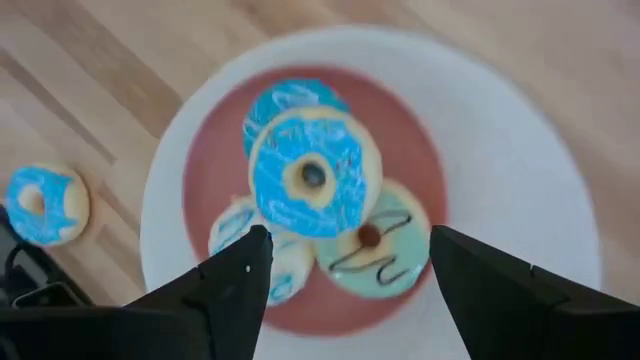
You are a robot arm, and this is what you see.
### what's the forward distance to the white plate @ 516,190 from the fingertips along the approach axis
111 millimetres

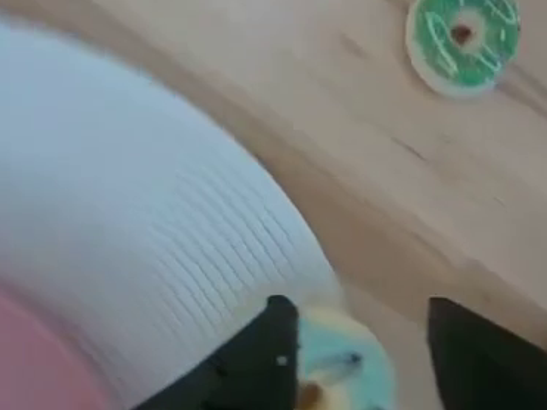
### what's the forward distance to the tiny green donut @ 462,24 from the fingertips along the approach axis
119 millimetres

